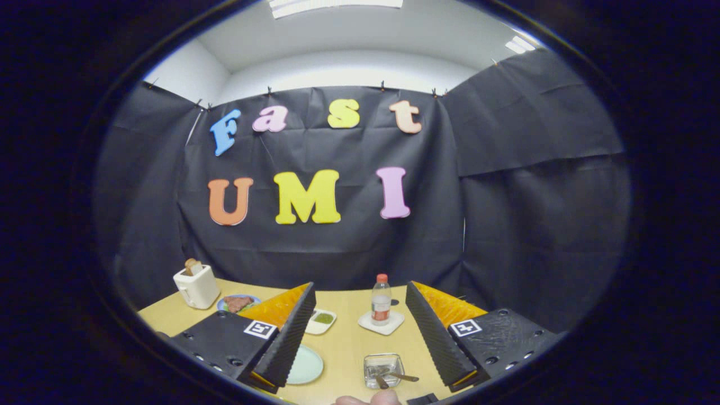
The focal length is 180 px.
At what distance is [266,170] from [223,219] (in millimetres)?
437

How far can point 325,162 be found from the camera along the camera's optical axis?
3.204 ft

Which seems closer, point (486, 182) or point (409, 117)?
point (486, 182)

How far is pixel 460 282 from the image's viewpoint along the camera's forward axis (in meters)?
0.878

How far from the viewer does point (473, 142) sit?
2.810 ft

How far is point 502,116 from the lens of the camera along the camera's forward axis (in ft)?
1.984

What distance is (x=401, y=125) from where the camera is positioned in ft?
3.467

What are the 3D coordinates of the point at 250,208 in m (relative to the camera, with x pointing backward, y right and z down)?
(-0.877, -0.647, 0.014)

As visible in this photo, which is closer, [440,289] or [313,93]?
[440,289]

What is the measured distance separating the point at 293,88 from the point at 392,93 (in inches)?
30.67

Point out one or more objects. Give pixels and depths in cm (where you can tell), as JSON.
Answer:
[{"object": "pale plate", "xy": [306, 365]}, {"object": "table", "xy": [349, 337], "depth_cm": 41.0}, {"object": "wire cutlery holder", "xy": [383, 370]}]

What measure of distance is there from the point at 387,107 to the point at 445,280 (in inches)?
52.68

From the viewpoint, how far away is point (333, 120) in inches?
40.18

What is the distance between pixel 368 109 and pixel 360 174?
21.39 inches

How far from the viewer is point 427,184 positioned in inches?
39.48

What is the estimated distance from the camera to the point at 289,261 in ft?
2.853

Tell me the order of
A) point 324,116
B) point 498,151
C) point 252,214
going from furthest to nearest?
point 324,116, point 252,214, point 498,151

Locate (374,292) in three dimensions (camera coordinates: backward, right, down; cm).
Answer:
(-47.8, 2.9, 29.3)
